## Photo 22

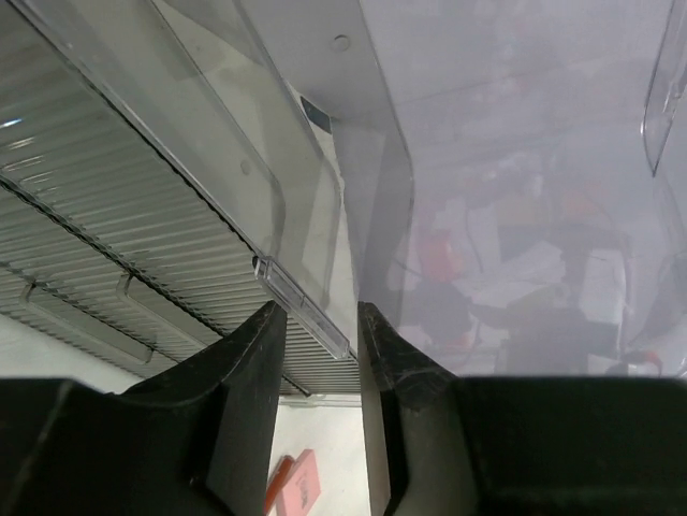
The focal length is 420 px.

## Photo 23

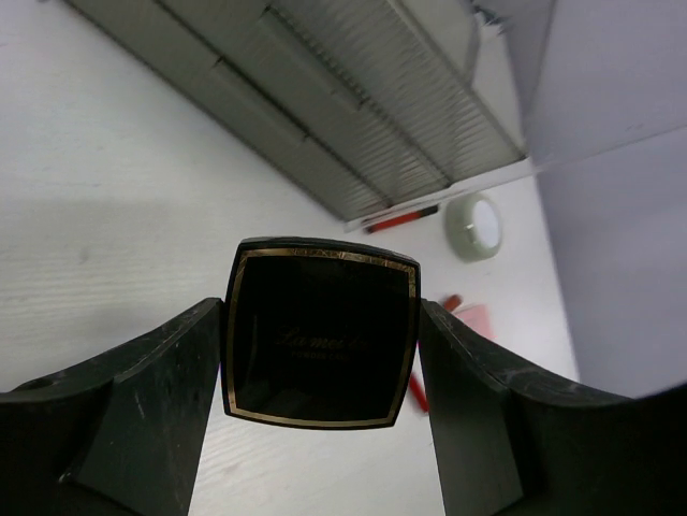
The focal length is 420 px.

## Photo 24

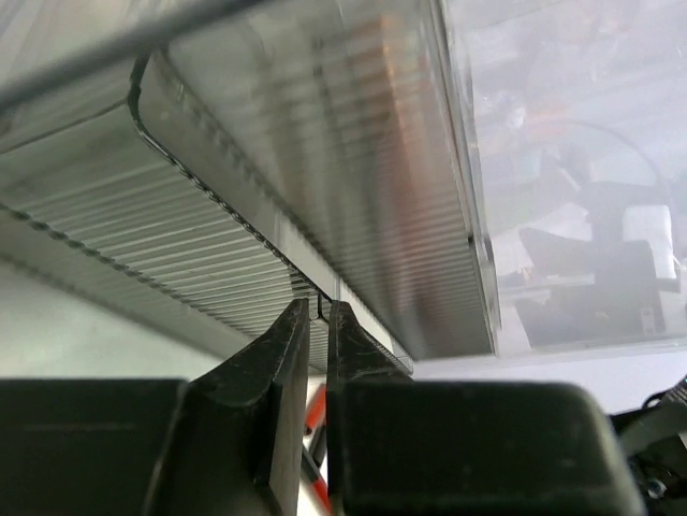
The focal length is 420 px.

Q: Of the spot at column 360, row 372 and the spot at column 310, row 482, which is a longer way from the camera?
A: the spot at column 310, row 482
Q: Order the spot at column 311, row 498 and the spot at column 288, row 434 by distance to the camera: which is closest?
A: the spot at column 288, row 434
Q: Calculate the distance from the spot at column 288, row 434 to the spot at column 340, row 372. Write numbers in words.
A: three centimetres
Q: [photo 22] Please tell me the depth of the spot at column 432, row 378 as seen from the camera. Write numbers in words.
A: eight centimetres
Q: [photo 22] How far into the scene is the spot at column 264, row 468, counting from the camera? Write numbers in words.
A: ten centimetres
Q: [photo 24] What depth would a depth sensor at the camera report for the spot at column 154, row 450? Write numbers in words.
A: four centimetres
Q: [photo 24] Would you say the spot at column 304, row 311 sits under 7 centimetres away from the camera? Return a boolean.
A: false
